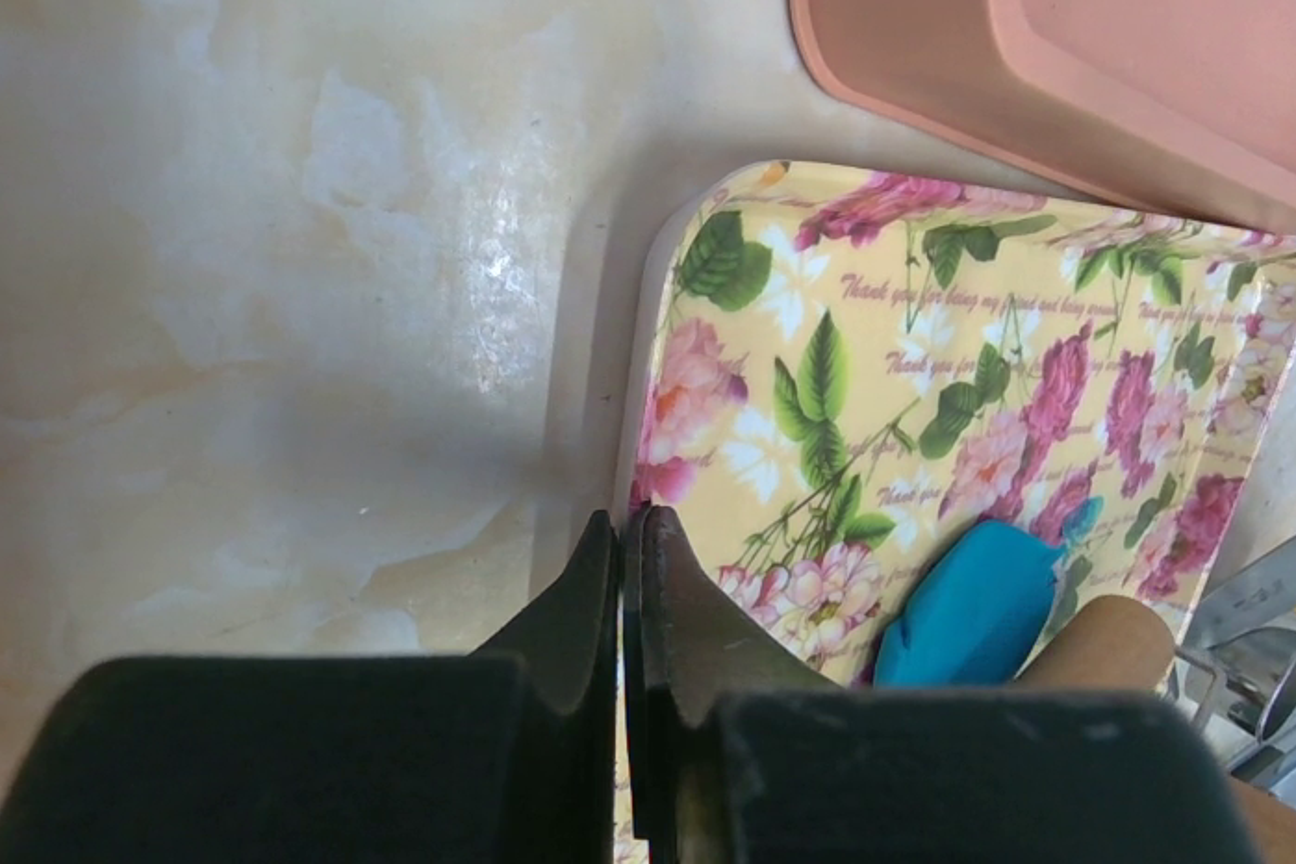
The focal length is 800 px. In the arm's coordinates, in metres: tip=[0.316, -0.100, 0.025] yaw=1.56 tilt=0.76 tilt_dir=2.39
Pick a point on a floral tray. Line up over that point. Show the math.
Floral tray: pixel (942, 353)
Spot straight below the gripper: (610, 509)
Offset right in the picture ~ 0.094 m
Offset up in the picture ~ 0.019 m
Picture right, in the arm's axes = (cos(yaw), sin(yaw)) = (cos(1.56), sin(1.56)) = (0.011, 1.000)
Picture up, in the arm's axes = (-sin(yaw), cos(yaw)) = (-1.000, 0.011)
Move = offset right * picture right + offset up * picture up = 0.094 * (0.011, 1.000) + 0.019 * (-1.000, 0.011) = (-0.018, 0.094) m
Target = tip + move = (0.316, -0.100) + (-0.018, 0.094) = (0.298, -0.006) m
Length of the move = sqrt((-0.018)**2 + 0.094**2) = 0.096 m
Lined up already (within 0.02 m)? 0.096 >= 0.02, so no
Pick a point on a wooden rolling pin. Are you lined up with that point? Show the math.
Wooden rolling pin: pixel (1111, 649)
Spot straight below the gripper: (610, 509)
Offset right in the picture ~ 0.168 m
Offset up in the picture ~ -0.082 m
Picture right, in the arm's axes = (cos(yaw), sin(yaw)) = (cos(1.56), sin(1.56)) = (0.011, 1.000)
Picture up, in the arm's axes = (-sin(yaw), cos(yaw)) = (-1.000, 0.011)
Move = offset right * picture right + offset up * picture up = 0.168 * (0.011, 1.000) + (-0.082) * (-1.000, 0.011) = (0.084, 0.167) m
Target = tip + move = (0.316, -0.100) + (0.084, 0.167) = (0.400, 0.067) m
Length of the move = sqrt(0.084**2 + 0.167**2) = 0.187 m
Lined up (within 0.02 m)? 0.187 >= 0.02, so no
